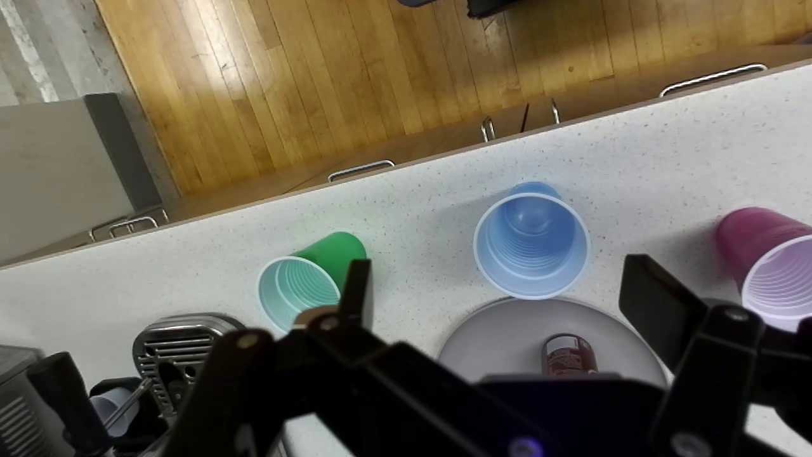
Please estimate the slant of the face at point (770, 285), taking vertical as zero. 37°
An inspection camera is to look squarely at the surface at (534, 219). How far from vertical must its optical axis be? 5°
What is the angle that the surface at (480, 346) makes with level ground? 4°
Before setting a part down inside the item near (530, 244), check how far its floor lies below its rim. 0.118 m
